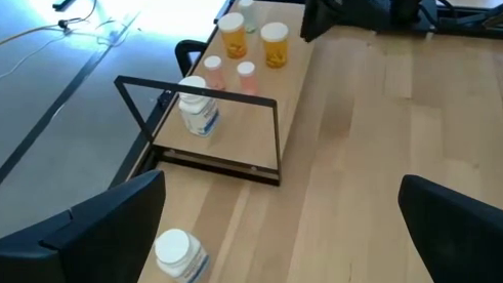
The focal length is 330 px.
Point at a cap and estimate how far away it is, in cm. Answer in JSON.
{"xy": [276, 30], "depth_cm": 53.9}
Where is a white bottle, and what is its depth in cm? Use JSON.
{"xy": [182, 256], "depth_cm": 36.0}
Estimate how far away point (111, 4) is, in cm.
242.9
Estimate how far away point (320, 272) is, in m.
0.413
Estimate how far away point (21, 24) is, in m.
2.357
